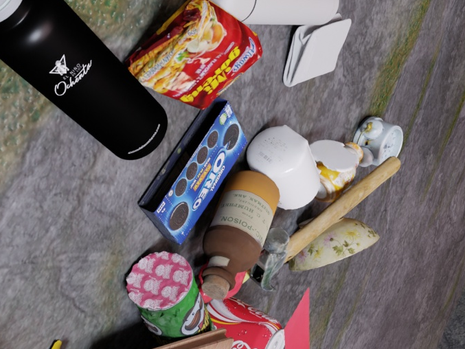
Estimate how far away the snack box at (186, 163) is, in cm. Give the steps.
Endpoints: (234, 112), (156, 228)
Physical size ≈ 15.4 cm
Size in pixels = sqrt((234 - 156)^2 + (228 - 112)^2) = 140 px
Focal length ≈ 630 px
Depth = focal length * physical size / size in pixels = 630 * 15.4 / 140 = 69.3 cm
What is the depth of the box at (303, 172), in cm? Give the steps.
Endpoints: (245, 155), (361, 155)
Physical size ≈ 15.0 cm
Size in pixels = 361 - 245 = 116 px
Depth = focal length * physical size / size in pixels = 630 * 15.0 / 116 = 81.5 cm
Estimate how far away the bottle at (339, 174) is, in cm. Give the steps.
Endpoints: (329, 139), (329, 201)
Physical size ≈ 9.4 cm
Size in pixels = 201 - 139 = 62 px
Depth = focal length * physical size / size in pixels = 630 * 9.4 / 62 = 95.5 cm
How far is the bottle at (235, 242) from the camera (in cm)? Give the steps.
Endpoints: (258, 171), (207, 300)
Physical size ≈ 15.9 cm
Size in pixels = sqrt((258 - 207)^2 + (300 - 171)^2) = 139 px
Depth = focal length * physical size / size in pixels = 630 * 15.9 / 139 = 72.1 cm
